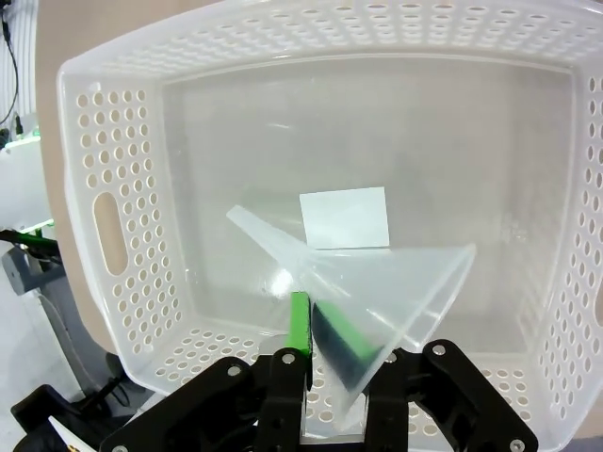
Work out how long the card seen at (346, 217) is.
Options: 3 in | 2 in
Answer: 2 in
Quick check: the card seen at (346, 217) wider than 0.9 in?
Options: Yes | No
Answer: Yes
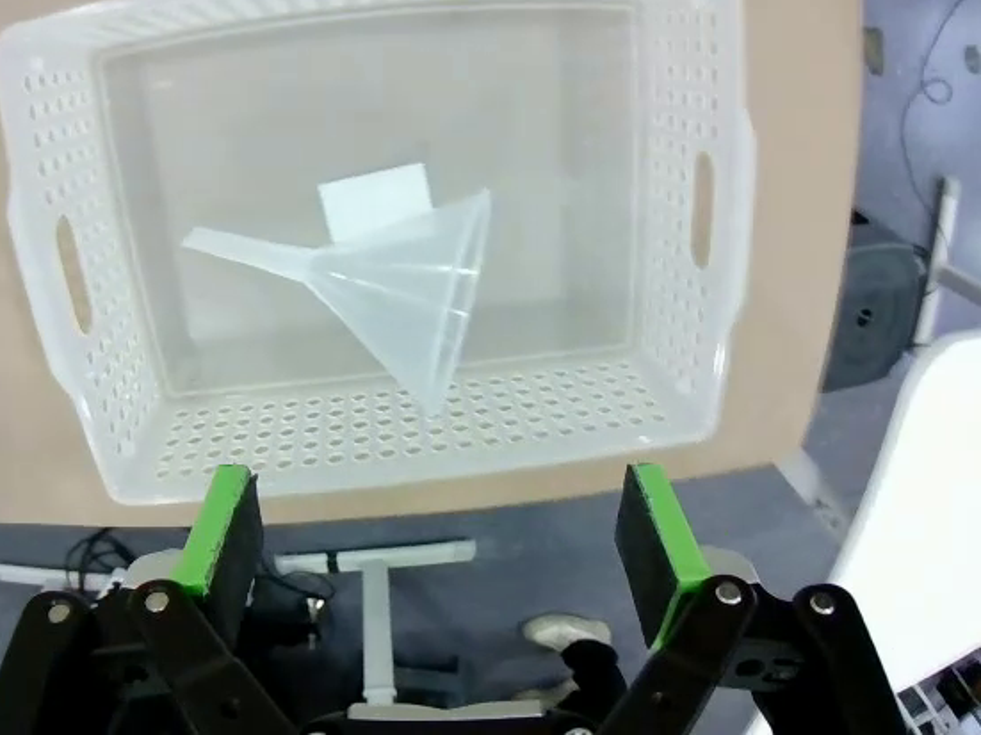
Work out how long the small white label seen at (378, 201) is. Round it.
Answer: 2 in.
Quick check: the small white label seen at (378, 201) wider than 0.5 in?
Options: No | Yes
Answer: Yes
